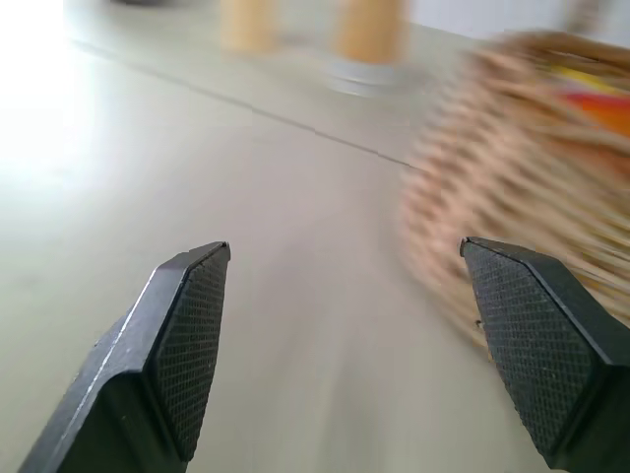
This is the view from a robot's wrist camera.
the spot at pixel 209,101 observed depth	33 centimeters
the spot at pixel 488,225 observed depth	16 centimeters
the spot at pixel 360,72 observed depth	36 centimeters
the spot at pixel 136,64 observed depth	37 centimeters
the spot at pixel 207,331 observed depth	8 centimeters
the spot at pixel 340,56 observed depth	35 centimeters
